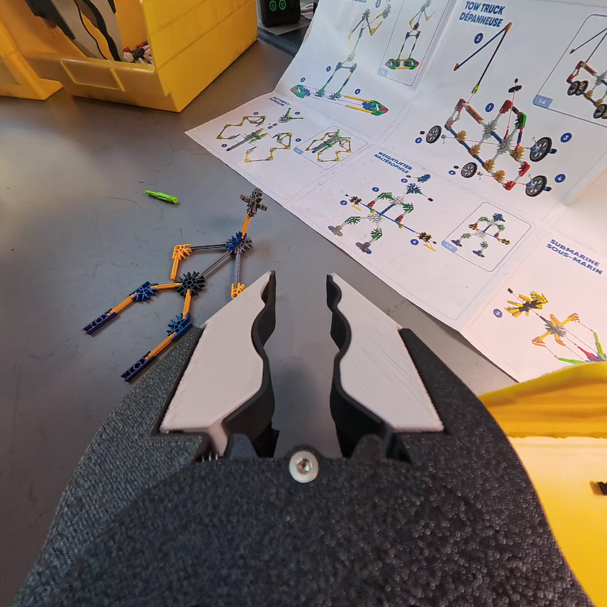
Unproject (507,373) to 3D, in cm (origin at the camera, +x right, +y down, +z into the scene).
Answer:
(13.4, 4.6, 16.7)

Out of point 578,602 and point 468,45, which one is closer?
point 578,602

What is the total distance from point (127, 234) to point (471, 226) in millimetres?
316

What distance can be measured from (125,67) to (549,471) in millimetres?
523

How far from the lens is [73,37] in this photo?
0.317 metres

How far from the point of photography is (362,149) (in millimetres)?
289

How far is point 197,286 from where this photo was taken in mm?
203

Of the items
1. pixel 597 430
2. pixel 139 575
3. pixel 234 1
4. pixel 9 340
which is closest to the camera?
pixel 139 575

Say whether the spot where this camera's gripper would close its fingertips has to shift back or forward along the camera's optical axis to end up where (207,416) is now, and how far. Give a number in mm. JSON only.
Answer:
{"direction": "back", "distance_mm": 87}

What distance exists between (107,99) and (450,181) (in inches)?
18.10

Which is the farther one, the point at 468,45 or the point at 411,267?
the point at 468,45

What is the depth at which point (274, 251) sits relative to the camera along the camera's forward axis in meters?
0.223

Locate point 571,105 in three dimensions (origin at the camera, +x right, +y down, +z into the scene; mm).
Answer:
(214, -158, 203)

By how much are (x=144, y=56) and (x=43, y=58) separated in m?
0.147

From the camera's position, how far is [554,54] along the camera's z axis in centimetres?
20.1

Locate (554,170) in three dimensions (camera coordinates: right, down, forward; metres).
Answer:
(0.220, -0.116, 0.223)

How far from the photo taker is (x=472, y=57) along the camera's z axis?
0.785ft

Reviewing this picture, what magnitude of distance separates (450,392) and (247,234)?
20.7cm

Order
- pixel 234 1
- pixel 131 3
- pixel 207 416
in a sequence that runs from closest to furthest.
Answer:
pixel 207 416 → pixel 234 1 → pixel 131 3

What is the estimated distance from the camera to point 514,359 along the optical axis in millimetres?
171

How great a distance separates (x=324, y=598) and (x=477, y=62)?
370 millimetres

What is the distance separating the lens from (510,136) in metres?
0.237

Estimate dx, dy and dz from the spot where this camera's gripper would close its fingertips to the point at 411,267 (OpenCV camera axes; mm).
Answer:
(89, -15, 58)

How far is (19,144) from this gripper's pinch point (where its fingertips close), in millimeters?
431

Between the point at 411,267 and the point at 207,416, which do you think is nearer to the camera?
the point at 207,416

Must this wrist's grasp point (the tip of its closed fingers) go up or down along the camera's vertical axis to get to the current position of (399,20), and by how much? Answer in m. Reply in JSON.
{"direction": "up", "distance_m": 0.287}

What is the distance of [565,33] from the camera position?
19.3 cm
